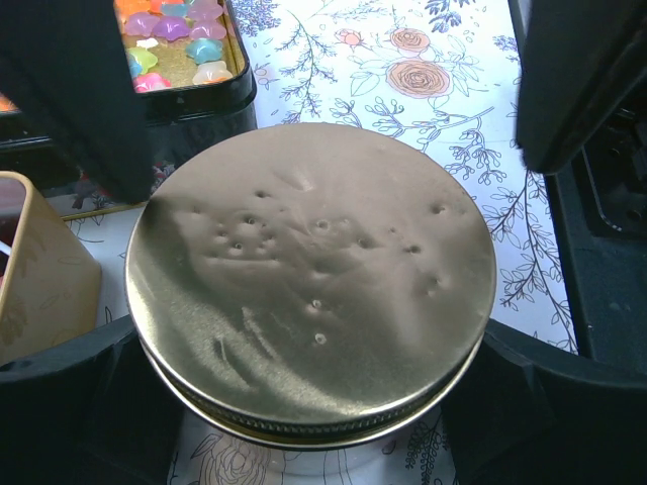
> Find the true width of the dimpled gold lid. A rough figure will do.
3 inches
